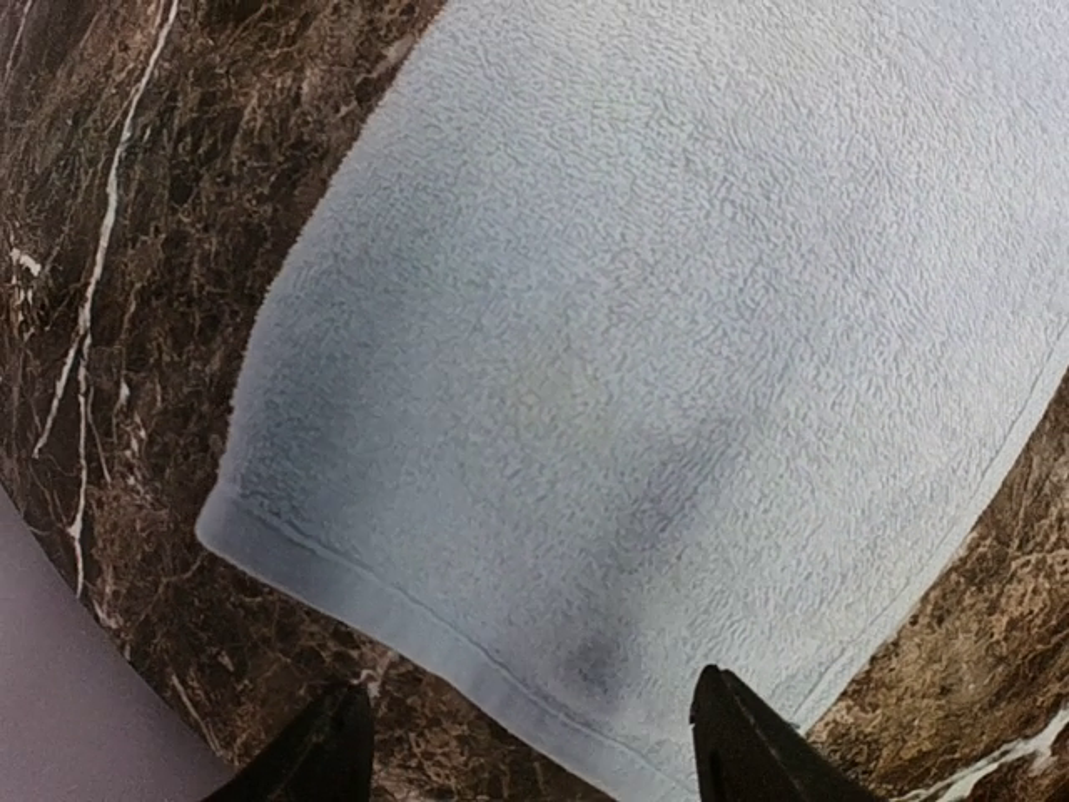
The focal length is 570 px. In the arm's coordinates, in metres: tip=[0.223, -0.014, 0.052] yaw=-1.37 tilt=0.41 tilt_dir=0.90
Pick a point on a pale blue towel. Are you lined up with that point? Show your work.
Pale blue towel: pixel (658, 350)
Going straight down, the gripper lands at: (580, 606)
Error right in the image ≈ 0.018 m
Error up in the image ≈ 0.062 m
Image right, in the arm's axes = (cos(yaw), sin(yaw)) = (cos(-1.37), sin(-1.37)) = (0.199, -0.980)
Image up, in the arm's axes = (-sin(yaw), cos(yaw)) = (0.980, 0.199)
Move = error right · image right + error up · image up = 0.018 · (0.199, -0.980) + 0.062 · (0.980, 0.199) = (0.064, -0.005) m
New position = tip + move = (0.223, -0.014) + (0.064, -0.005) = (0.287, -0.019) m
Distance to move = √(0.064² + (-0.005)²) = 0.064 m
Lined up (within 0.02 m)? 0.064 ≥ 0.02, so no
